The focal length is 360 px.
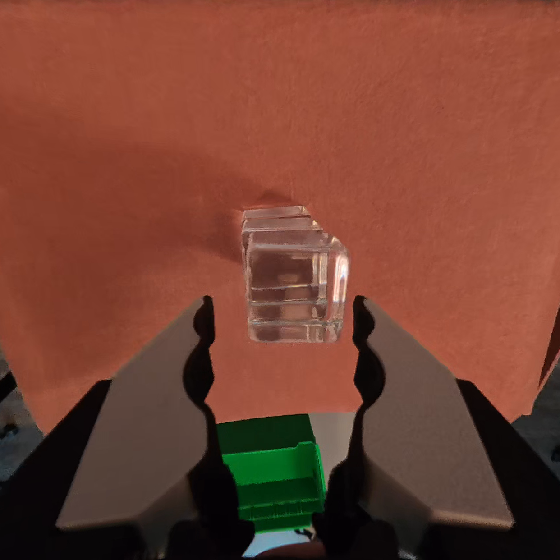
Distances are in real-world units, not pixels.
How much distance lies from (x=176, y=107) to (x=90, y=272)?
0.355 ft

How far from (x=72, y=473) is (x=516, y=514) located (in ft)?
0.265

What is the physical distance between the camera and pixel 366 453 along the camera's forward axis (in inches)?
2.65

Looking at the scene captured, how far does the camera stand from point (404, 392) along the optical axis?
3.26 inches

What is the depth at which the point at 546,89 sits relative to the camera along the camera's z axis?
21.3cm

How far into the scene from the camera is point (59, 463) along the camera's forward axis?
6.7cm

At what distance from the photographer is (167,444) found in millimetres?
70

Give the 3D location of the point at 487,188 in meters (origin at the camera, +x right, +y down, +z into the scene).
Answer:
(0.124, -0.051, 0.226)

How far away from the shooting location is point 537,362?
0.835 ft

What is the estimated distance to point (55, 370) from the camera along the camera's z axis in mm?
236

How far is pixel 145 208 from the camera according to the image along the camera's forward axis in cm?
22.9

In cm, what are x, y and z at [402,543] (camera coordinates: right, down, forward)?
(2.3, 5.0, 6.0)

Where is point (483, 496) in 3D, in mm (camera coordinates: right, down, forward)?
(36, 39, 59)

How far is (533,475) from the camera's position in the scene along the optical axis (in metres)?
0.062

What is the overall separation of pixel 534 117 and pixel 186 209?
8.02 inches
